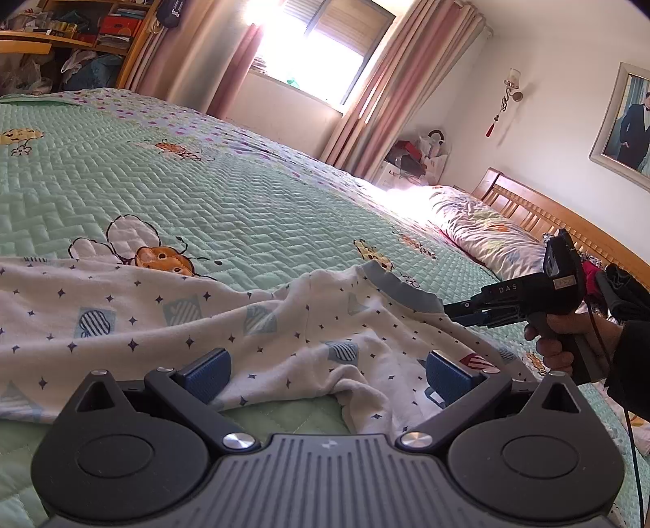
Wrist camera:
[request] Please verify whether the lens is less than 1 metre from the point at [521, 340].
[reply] Yes
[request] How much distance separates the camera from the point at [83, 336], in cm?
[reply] Approx. 11.0 centimetres
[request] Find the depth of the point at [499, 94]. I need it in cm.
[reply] Approx. 182.7 centimetres
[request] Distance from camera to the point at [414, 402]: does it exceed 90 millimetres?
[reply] Yes
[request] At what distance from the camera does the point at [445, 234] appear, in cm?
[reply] Approx. 132.0 centimetres
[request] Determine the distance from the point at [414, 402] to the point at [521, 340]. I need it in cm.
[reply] Approx. 45.9 centimetres
